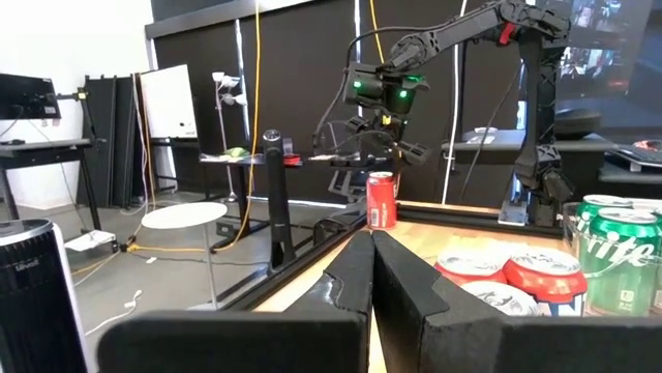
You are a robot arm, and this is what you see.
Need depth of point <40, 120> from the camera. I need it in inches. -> It's about 110.5 in away.
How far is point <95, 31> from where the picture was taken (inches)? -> Depth: 162.6 in.
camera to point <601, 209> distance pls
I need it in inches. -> It's 17.4 in away.
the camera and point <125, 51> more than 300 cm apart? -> Yep
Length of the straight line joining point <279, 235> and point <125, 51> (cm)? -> Roughly 371.3 cm in a straight line.
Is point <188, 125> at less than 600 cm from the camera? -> Yep
